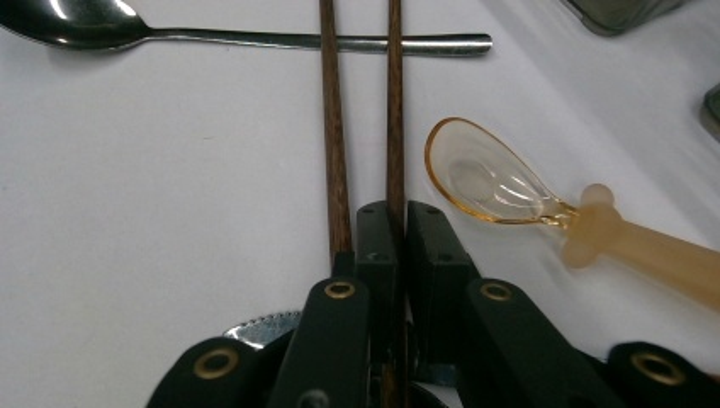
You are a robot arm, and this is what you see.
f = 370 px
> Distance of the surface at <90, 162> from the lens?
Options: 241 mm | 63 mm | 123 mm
123 mm
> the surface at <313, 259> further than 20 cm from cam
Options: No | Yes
No
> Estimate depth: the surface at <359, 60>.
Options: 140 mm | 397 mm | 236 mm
140 mm
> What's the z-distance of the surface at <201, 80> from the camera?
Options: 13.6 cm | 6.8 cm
13.6 cm
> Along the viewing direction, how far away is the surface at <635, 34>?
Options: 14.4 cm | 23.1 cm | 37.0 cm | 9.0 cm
14.4 cm
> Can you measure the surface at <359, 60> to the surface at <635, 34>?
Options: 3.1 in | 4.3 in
4.3 in
